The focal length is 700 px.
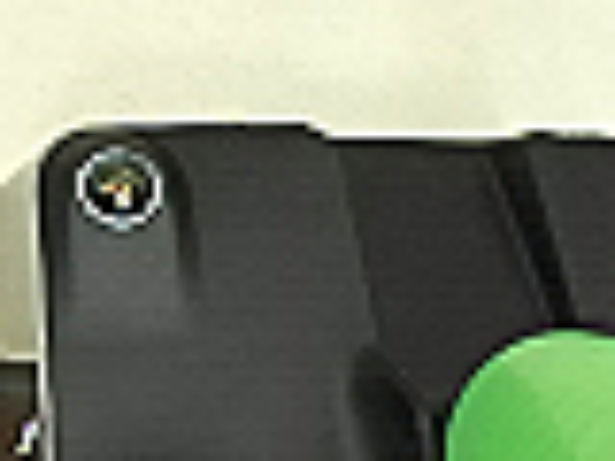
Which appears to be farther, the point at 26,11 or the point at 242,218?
the point at 26,11

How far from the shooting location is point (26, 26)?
0.82 meters

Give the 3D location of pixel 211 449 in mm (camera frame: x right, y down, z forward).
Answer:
(-60, 138, 441)

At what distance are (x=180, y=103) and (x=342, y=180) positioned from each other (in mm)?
334

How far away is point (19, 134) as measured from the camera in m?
0.78

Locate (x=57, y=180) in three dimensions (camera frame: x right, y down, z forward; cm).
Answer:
(-16.4, -3.3, 47.5)

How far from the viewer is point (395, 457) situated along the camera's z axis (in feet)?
1.48

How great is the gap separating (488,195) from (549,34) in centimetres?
46.4

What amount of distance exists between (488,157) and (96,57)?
18.24 inches

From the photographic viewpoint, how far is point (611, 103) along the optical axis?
99.8 centimetres

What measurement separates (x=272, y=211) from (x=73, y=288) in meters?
0.15

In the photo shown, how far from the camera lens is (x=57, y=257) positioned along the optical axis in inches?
18.20

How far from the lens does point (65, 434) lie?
1.397 feet

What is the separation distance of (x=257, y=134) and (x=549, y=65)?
604 millimetres

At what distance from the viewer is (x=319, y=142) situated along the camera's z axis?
0.55 m

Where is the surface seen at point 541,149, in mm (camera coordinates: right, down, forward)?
(221, -76, 642)

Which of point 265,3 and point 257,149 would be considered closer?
point 257,149

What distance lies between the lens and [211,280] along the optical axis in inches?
19.12

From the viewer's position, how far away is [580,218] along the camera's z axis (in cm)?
62.6

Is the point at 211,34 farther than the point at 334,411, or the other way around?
the point at 211,34

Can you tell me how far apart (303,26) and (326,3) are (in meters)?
0.06
